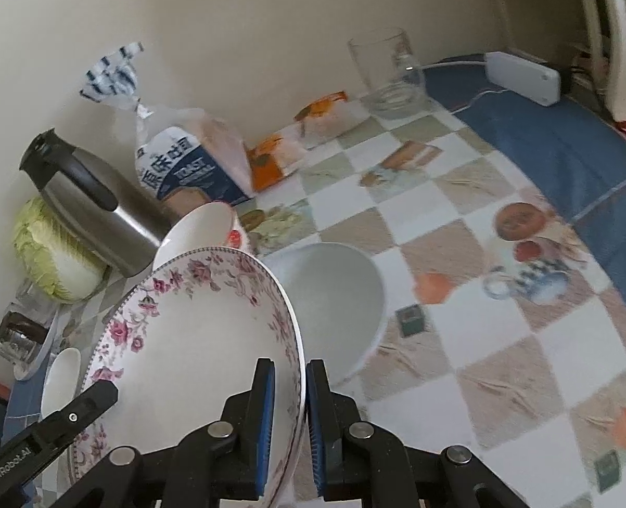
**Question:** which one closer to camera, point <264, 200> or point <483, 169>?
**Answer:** point <483, 169>

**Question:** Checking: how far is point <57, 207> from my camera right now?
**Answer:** 0.365 m

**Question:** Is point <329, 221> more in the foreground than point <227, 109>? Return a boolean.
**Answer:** true

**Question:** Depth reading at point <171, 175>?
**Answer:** 0.379 m

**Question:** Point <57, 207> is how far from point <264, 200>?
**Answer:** 0.322 m

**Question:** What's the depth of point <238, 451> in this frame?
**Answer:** 0.068 m

